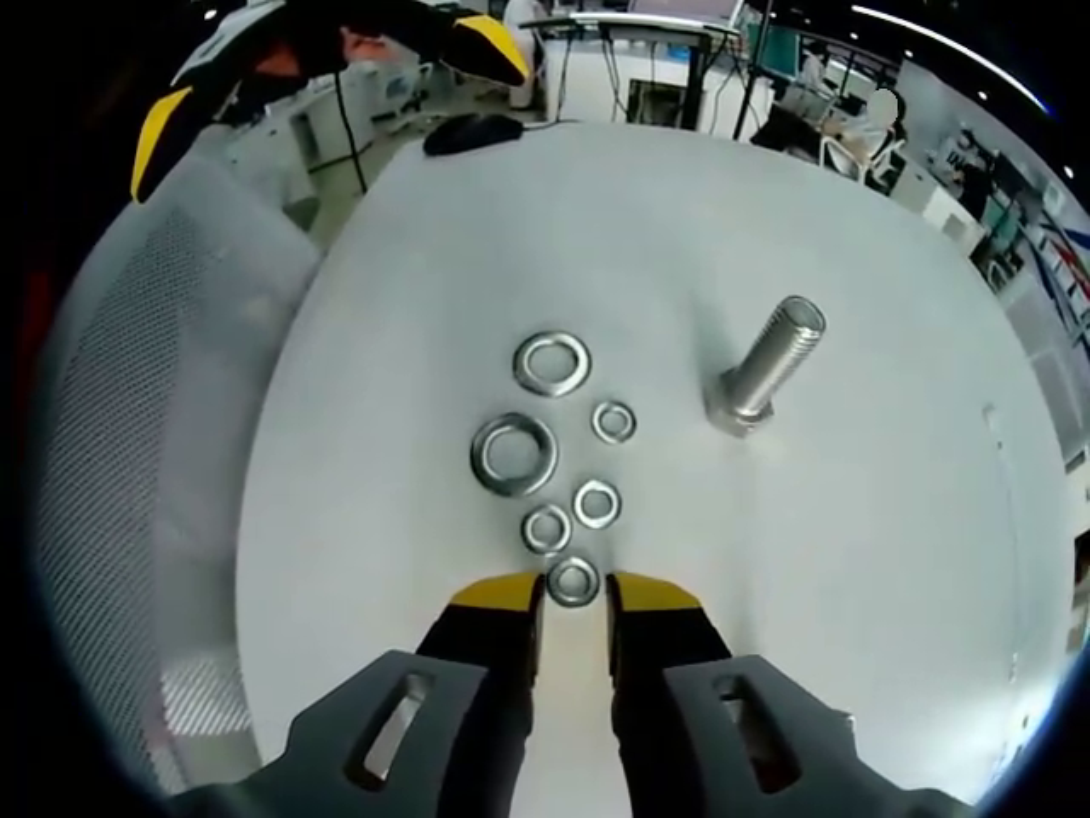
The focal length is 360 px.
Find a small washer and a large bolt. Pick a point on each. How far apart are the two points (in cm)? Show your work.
Small washer: at (539, 341), depth ~ 17.0 cm
Large bolt: at (740, 396), depth ~ 13.5 cm
Gap across the image ~ 8.8 cm
Depth gap = 17.0 - 13.5 = 3.5 cm
Total distance = sqrt(gap across the image**2 + depth gap**2) = sqrt(8.8**2 + 3.5**2) = 9.5 cm
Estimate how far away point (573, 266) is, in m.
0.199
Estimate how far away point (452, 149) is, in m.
0.292
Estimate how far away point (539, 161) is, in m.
0.280
